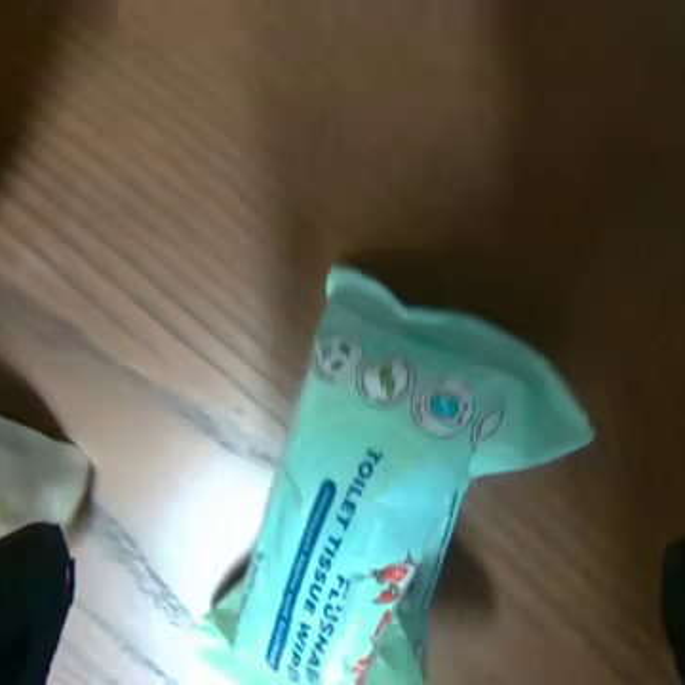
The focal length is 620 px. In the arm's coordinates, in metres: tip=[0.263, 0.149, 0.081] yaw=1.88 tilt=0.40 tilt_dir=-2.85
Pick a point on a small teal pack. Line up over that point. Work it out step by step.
Small teal pack: pixel (440, 408)
Where the gripper would land: (358, 480)
Error right in the picture ≈ 0.018 m
Error up in the picture ≈ 0.016 m
Picture right, in the arm's axes = (cos(yaw), sin(yaw)) = (cos(1.88), sin(1.88)) = (-0.304, 0.953)
Picture up, in the arm's axes = (-sin(yaw), cos(yaw)) = (-0.953, -0.304)
Move = error right × picture right + error up × picture up = 0.018 × (-0.304, 0.953) + 0.016 × (-0.953, -0.304) = (-0.021, 0.012) m
New position = tip + move = (0.263, 0.149) + (-0.021, 0.012) = (0.242, 0.161) m
Distance to move = √((-0.021)² + 0.012²) = 0.024 m
Lined up already (within 0.02 m)? 0.024 ≥ 0.02, so no
